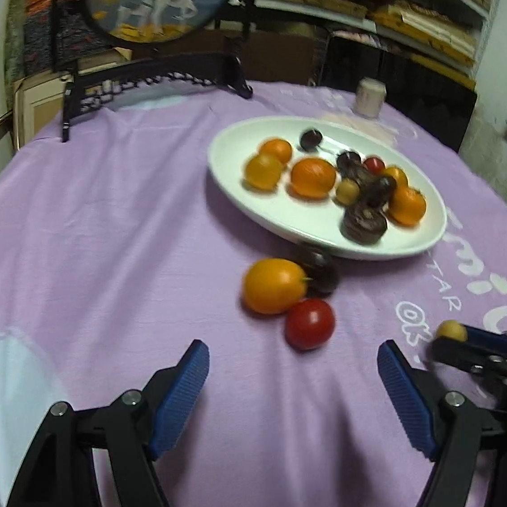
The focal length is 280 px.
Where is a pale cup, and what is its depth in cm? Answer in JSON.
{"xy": [369, 95], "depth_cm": 50.1}
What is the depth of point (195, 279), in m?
0.182
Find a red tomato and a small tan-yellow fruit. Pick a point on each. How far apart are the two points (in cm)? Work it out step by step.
Red tomato: pixel (309, 323), depth ~ 15.3 cm
Small tan-yellow fruit: pixel (451, 331), depth ~ 16.2 cm
Offset in the image plane ~ 9.9 cm
Depth offset = 16.2 - 15.3 = 0.9 cm
Straight-line distance = sqrt(offset in the image plane**2 + depth offset**2) = sqrt(9.9**2 + 0.9**2) = 9.9 cm
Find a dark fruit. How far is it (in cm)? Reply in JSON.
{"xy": [320, 272], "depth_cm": 17.6}
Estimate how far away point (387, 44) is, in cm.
102.1
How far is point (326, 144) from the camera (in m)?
0.345
